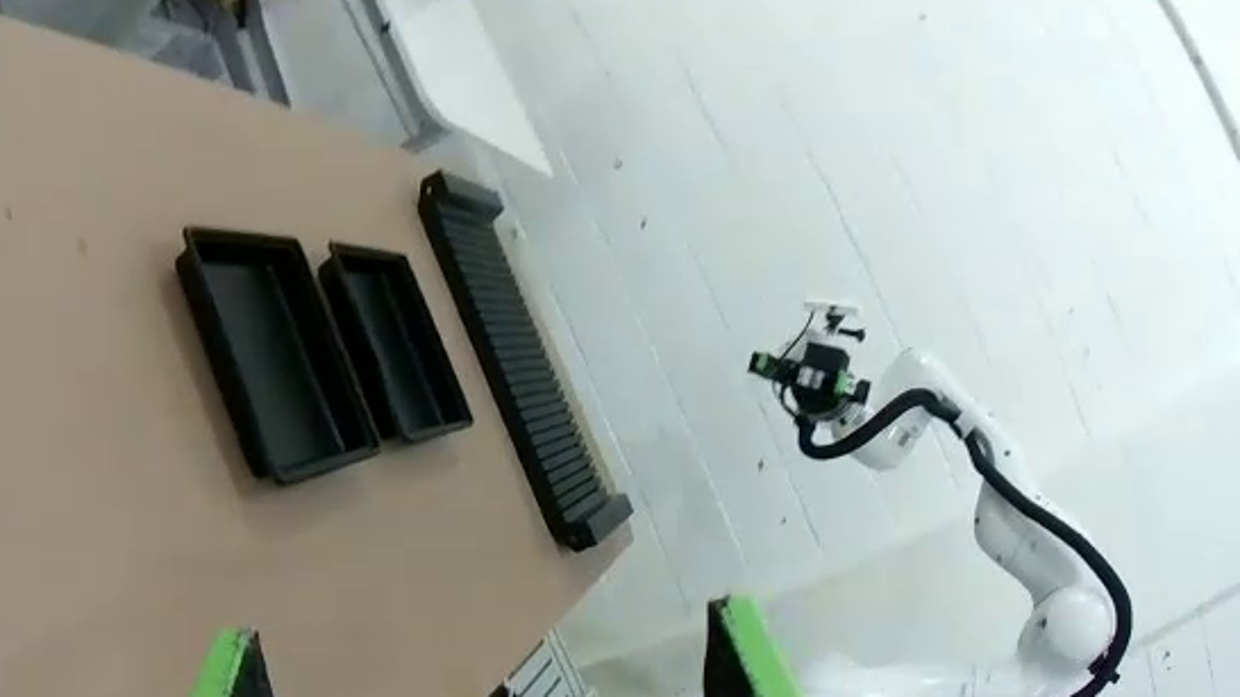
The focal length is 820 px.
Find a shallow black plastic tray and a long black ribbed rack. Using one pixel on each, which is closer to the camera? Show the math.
Shallow black plastic tray: at (278, 359), depth ≈ 60.8 cm
Long black ribbed rack: at (459, 212), depth ≈ 101.6 cm
Comparison: 60.8 < 101.6
Closer: shallow black plastic tray
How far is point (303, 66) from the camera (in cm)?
244.6
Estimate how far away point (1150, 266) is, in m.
1.587
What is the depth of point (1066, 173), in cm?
167.4
